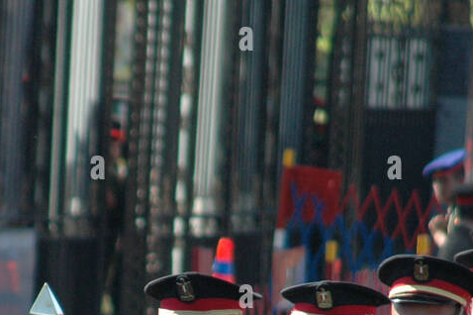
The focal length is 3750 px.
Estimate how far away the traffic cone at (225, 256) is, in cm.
2136.7
